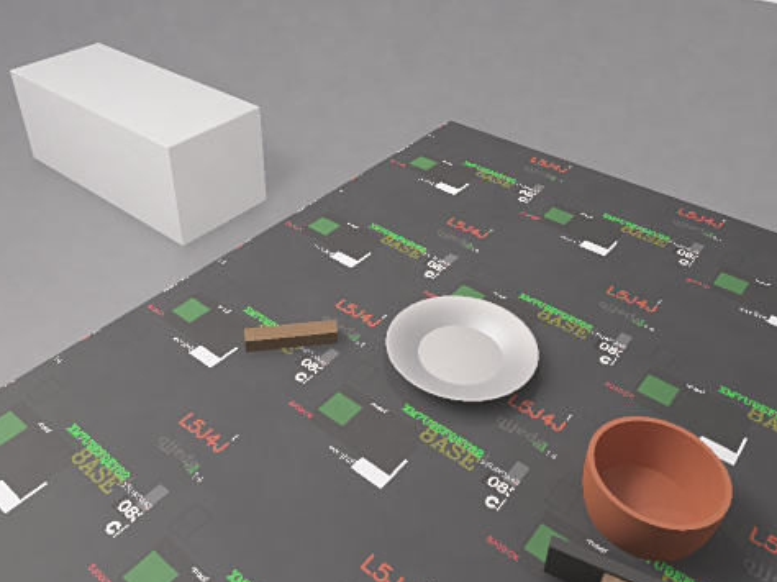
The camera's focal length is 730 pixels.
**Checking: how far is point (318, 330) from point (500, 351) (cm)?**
19.8

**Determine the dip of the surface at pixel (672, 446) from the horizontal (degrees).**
86

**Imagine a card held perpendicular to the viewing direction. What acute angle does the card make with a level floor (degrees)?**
51

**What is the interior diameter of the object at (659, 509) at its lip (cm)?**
10.3

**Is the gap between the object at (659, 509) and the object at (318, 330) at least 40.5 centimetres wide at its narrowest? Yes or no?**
no

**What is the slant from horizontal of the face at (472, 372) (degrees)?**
0

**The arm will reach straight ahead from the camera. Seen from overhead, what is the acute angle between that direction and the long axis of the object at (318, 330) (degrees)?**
77

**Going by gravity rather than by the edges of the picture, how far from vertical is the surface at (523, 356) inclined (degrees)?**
67

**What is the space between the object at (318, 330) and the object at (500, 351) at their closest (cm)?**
5.4

